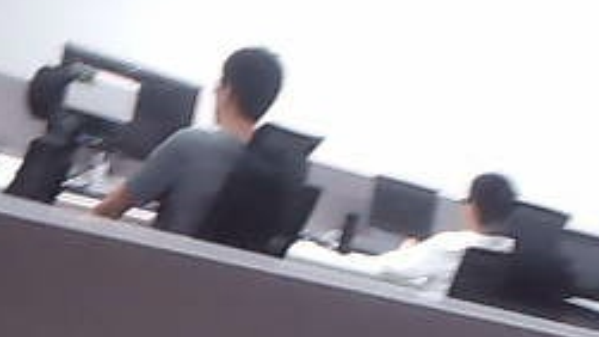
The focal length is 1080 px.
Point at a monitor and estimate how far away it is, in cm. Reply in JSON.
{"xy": [404, 206], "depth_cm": 447.1}
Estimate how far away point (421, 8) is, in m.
5.063
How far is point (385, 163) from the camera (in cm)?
507.9
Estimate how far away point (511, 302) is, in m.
2.456
